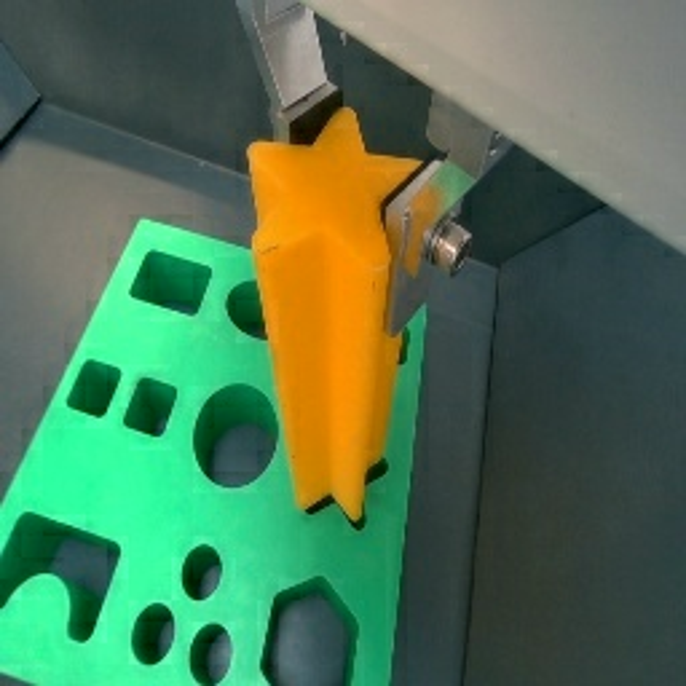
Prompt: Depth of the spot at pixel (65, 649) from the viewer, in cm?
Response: The camera is 21 cm from the spot at pixel (65, 649).

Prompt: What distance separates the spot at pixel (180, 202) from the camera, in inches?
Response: The spot at pixel (180, 202) sits about 16 in away.

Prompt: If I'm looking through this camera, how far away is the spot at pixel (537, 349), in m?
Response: About 0.33 m.

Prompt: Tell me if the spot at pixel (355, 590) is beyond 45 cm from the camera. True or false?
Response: false

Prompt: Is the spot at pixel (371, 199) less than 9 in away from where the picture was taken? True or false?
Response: true

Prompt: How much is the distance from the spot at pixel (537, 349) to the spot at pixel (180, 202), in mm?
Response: My estimate is 334 mm.

